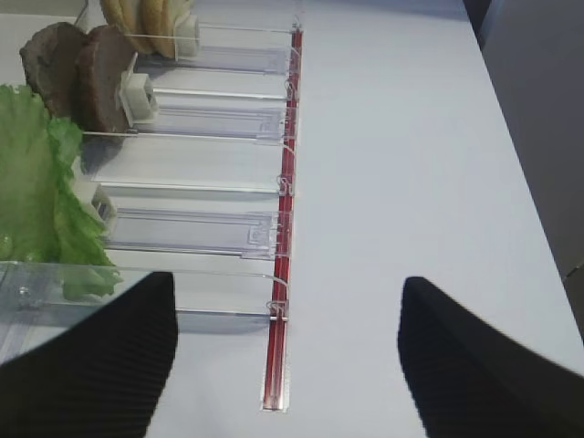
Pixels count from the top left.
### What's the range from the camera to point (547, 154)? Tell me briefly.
It's roughly 26.2 inches from the lens.

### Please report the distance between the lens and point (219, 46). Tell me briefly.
Point (219, 46) sits about 18.9 inches away.

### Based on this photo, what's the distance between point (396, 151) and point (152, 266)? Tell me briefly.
Looks like 9.0 inches.

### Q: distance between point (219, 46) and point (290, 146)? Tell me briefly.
It comes to 6.4 inches.

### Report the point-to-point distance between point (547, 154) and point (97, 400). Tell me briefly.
The distance is about 28.5 inches.

